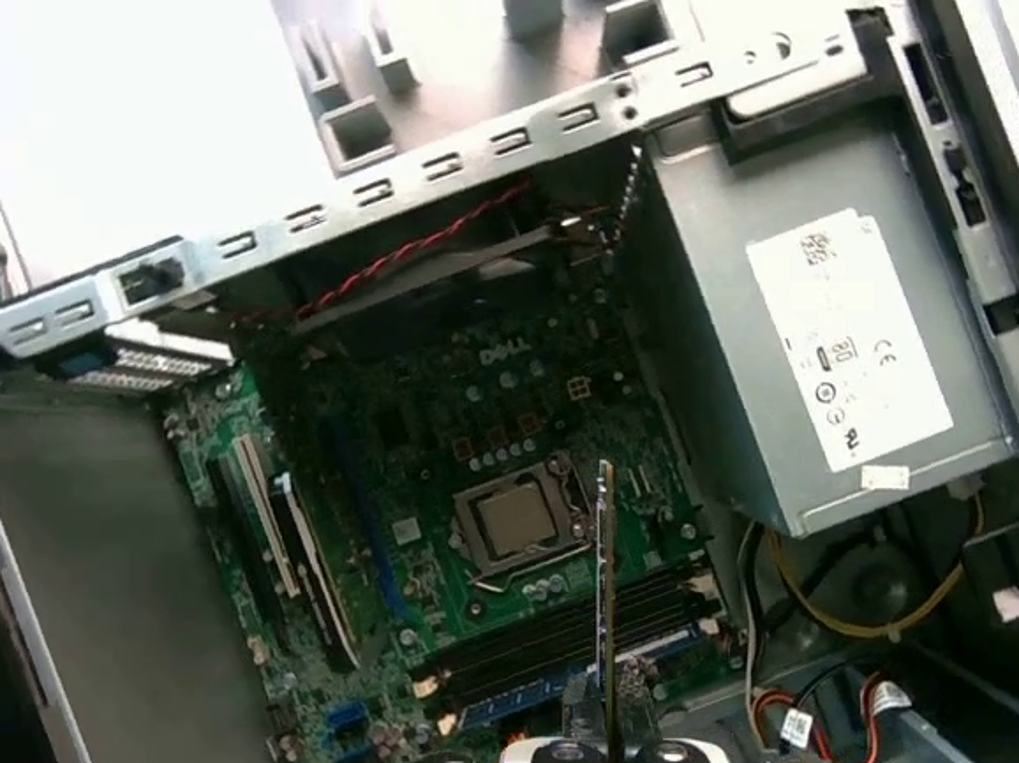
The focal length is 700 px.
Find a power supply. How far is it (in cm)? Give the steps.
Pixel: (829, 370)
Edges: (755, 155), (875, 505)
Size in the image = √((875 - 755)² + (505 - 155)²) = 370 px
Physical size ≈ 11.9 cm
Depth = focal length × physical size / size in the image = 700 × 11.9 / 370 = 22.5 cm
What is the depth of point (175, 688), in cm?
30.5
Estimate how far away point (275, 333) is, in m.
0.329
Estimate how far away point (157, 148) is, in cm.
37.8
